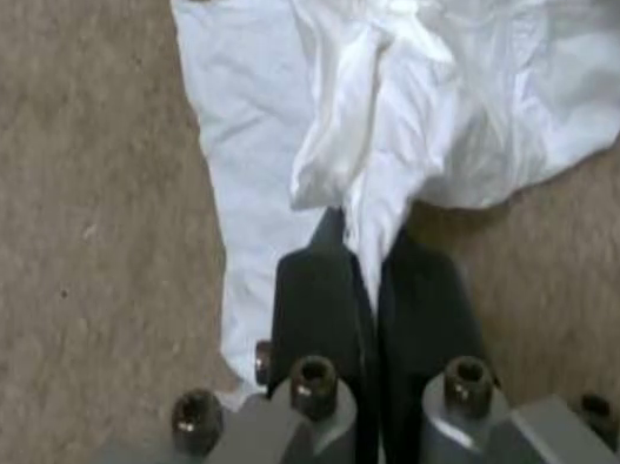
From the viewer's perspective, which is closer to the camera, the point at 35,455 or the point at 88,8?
the point at 35,455

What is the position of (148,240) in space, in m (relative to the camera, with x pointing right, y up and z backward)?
(-0.037, -0.002, -0.132)

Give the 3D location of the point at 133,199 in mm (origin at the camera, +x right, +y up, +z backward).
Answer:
(-41, 6, -135)

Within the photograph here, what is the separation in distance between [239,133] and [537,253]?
0.073m

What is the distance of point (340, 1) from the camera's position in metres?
0.137

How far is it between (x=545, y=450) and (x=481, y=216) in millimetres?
66

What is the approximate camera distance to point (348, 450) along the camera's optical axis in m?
0.093

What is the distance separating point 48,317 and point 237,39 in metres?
0.067

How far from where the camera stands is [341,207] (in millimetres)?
130

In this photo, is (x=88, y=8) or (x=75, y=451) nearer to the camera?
(x=75, y=451)

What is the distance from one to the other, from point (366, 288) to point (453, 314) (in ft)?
0.061

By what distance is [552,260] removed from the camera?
0.128 m

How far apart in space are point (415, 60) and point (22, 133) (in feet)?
0.309

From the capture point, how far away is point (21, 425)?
4.78 inches

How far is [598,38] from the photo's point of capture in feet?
0.449

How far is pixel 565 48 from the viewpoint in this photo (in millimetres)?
138

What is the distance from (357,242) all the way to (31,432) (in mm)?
76

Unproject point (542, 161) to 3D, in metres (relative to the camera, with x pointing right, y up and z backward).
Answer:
(0.056, 0.012, -0.137)

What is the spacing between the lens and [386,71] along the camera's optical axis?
0.133 meters

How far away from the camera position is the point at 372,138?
12.8 centimetres
